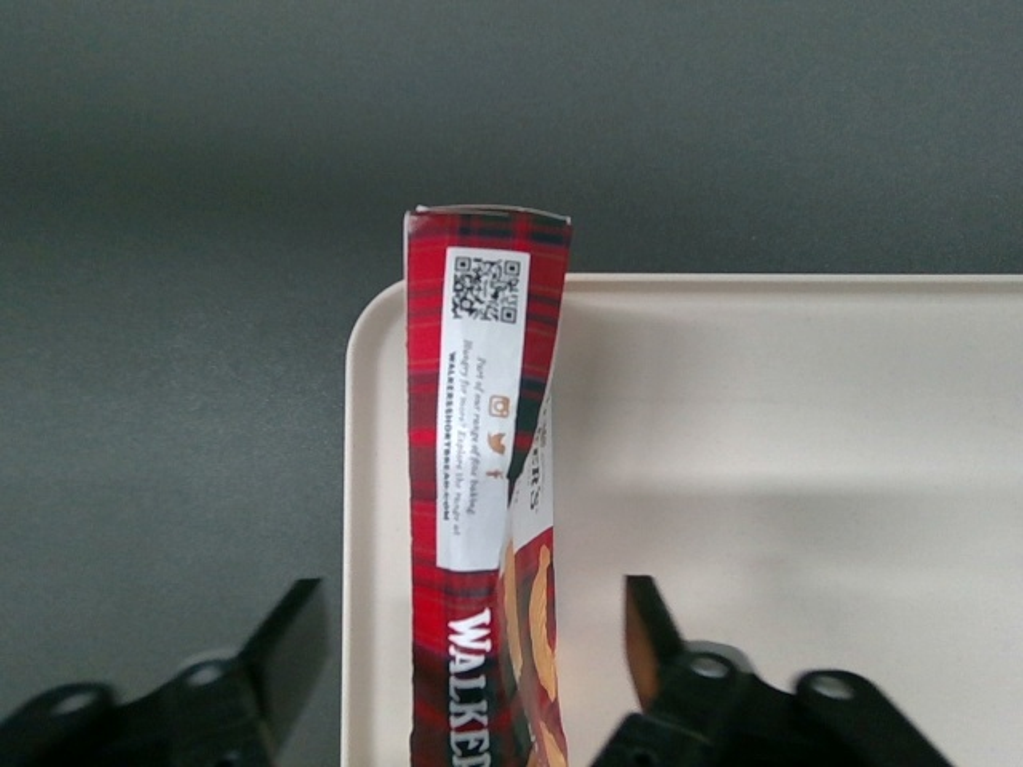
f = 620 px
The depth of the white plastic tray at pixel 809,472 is 24.6 centimeters.
